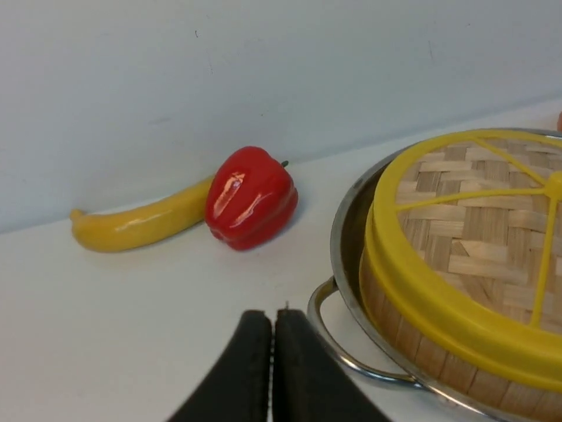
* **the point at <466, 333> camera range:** 29.8 cm.
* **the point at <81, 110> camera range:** 48.9 cm.
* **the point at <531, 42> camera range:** 57.9 cm.
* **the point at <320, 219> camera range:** 51.6 cm.
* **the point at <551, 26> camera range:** 57.2 cm.
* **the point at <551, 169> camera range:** 37.7 cm.
